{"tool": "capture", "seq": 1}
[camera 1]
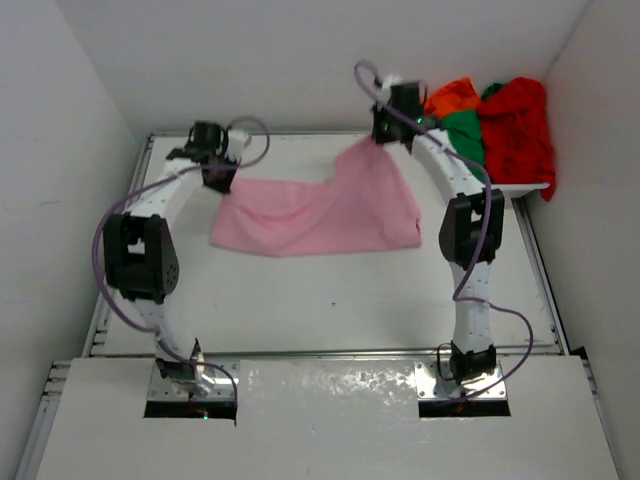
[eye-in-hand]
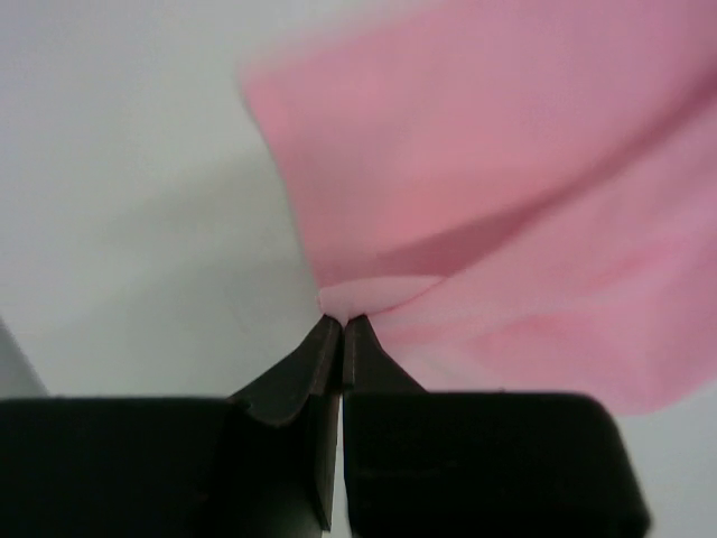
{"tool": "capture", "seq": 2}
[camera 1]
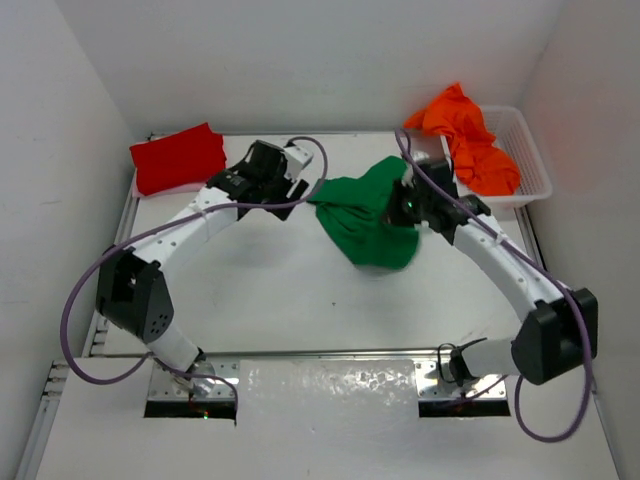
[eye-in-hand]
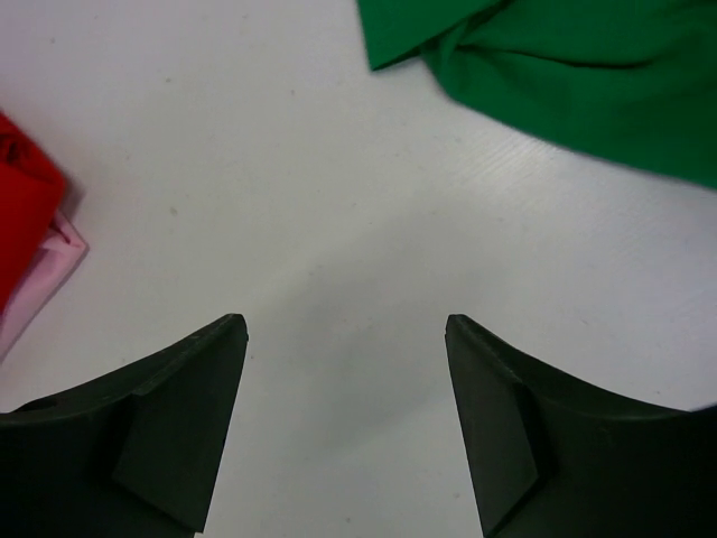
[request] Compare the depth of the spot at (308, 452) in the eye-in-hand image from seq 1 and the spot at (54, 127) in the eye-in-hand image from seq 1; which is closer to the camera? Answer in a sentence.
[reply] Of the spot at (54, 127) in the eye-in-hand image from seq 1 and the spot at (308, 452) in the eye-in-hand image from seq 1, the one nearer the lens is the spot at (308, 452) in the eye-in-hand image from seq 1.
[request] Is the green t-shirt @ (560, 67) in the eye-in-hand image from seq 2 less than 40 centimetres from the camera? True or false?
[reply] true
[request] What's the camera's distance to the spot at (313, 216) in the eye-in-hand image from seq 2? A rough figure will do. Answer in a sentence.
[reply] The spot at (313, 216) in the eye-in-hand image from seq 2 is at a depth of 32 centimetres.
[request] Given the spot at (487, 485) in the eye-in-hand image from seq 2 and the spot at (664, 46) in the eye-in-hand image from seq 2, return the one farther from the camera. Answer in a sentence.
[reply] Comparing the spot at (664, 46) in the eye-in-hand image from seq 2 and the spot at (487, 485) in the eye-in-hand image from seq 2, the more distant object is the spot at (664, 46) in the eye-in-hand image from seq 2.
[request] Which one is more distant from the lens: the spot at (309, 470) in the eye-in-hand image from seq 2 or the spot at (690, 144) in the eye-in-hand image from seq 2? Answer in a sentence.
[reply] Between the spot at (309, 470) in the eye-in-hand image from seq 2 and the spot at (690, 144) in the eye-in-hand image from seq 2, the object deeper in the scene is the spot at (309, 470) in the eye-in-hand image from seq 2.
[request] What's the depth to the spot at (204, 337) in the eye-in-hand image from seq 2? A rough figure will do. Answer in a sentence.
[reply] The spot at (204, 337) in the eye-in-hand image from seq 2 has a depth from the camera of 12 centimetres.
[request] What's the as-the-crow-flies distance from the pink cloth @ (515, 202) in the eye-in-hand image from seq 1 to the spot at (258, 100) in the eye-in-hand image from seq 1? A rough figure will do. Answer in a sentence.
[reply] The actual distance between the pink cloth @ (515, 202) in the eye-in-hand image from seq 1 and the spot at (258, 100) in the eye-in-hand image from seq 1 is close to 16 centimetres.
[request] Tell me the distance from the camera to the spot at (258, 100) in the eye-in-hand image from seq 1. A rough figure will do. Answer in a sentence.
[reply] By my estimate, the spot at (258, 100) in the eye-in-hand image from seq 1 is 26 centimetres from the camera.
